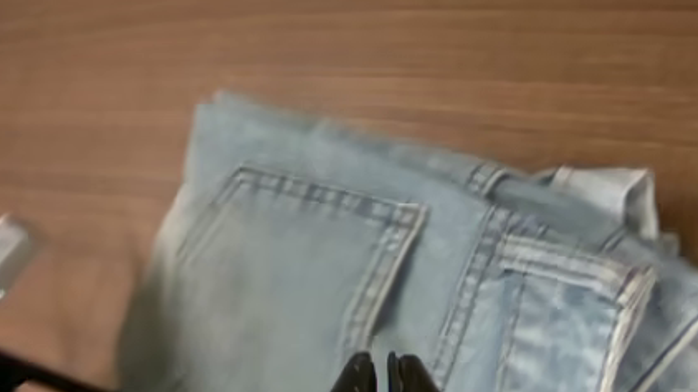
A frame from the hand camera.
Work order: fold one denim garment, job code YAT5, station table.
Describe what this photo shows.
Light blue denim with stitched pockets lies on a brown wood-grain surface. Dark gripper tips show at the bottom edge, and part of a pale object is visible at the left edge.
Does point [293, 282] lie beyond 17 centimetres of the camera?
yes
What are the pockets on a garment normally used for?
Holding small items
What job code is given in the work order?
YAT5
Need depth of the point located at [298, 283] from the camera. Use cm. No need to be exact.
approximately 27 centimetres
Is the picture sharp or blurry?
Somewhat blurry
